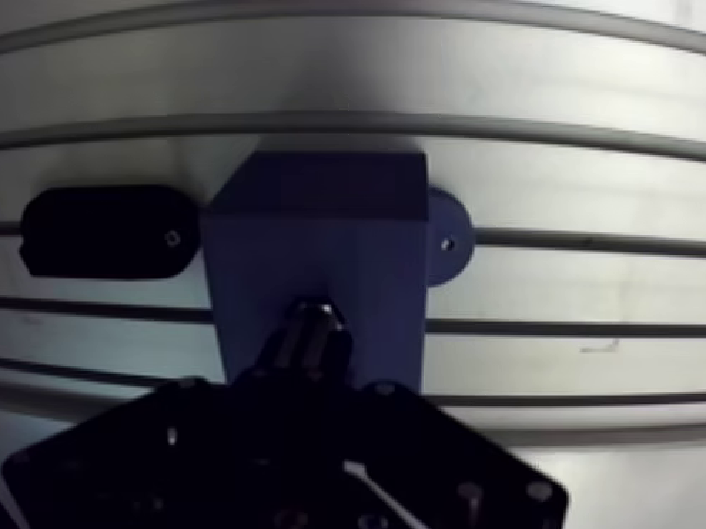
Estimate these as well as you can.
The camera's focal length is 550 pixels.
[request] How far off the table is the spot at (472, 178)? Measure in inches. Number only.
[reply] 0.0
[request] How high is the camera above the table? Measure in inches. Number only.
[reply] 8.7
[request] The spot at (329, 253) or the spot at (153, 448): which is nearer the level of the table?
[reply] spot at (329, 253)
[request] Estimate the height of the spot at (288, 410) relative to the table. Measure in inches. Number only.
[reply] 5.2
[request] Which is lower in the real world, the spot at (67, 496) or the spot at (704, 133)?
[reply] spot at (704, 133)
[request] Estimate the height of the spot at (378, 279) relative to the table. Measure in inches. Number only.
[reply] 2.8
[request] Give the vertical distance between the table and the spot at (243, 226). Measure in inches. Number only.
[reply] 2.7
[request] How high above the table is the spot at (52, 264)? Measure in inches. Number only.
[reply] 0.8
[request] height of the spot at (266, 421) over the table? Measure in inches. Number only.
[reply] 5.4
